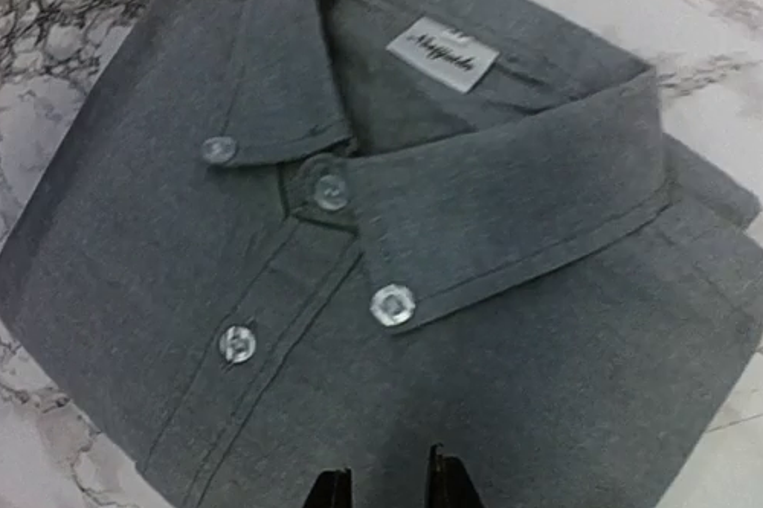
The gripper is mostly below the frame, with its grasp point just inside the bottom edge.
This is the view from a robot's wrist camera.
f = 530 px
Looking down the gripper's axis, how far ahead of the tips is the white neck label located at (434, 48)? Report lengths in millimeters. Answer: Roughly 123 millimeters.
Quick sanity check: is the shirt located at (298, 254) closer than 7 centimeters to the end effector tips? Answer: no
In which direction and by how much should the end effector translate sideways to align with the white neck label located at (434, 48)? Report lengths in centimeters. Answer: 2.2 centimeters to the right.
